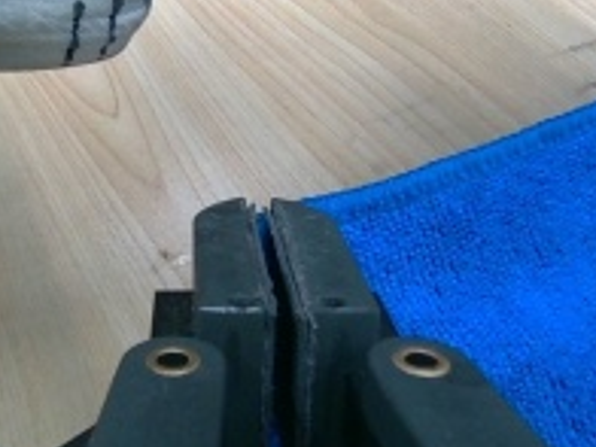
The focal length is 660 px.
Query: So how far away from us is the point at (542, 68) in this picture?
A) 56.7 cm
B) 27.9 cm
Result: B)
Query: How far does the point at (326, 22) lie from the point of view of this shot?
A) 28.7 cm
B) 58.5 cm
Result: A)
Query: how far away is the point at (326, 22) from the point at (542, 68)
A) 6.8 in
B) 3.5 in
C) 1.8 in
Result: B)
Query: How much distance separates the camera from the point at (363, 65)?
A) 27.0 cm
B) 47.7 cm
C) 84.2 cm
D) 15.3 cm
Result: A)
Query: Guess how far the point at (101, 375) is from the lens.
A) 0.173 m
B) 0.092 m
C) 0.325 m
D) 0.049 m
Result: A)
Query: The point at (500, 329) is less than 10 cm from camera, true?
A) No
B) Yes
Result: A)
